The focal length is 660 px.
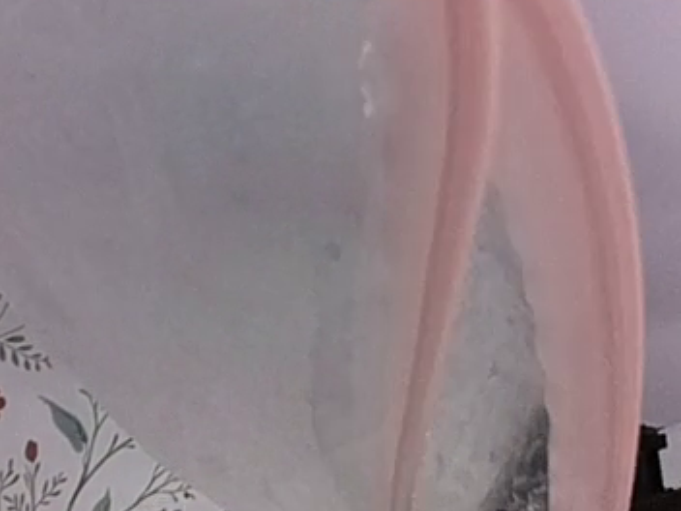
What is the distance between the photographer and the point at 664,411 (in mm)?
734

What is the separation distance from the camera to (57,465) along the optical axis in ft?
0.903

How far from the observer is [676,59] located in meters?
0.597

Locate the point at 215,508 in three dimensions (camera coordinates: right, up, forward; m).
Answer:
(-0.067, -0.137, 0.335)

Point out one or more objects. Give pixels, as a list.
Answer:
- zipper (447, 237)

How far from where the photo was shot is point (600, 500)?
4.29 inches

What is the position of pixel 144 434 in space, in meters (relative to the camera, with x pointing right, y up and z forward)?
(-0.096, -0.089, 0.309)

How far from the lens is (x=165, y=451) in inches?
12.21

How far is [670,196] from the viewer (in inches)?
25.53

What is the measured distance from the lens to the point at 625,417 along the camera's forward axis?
0.099 meters

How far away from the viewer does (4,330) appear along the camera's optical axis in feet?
0.901
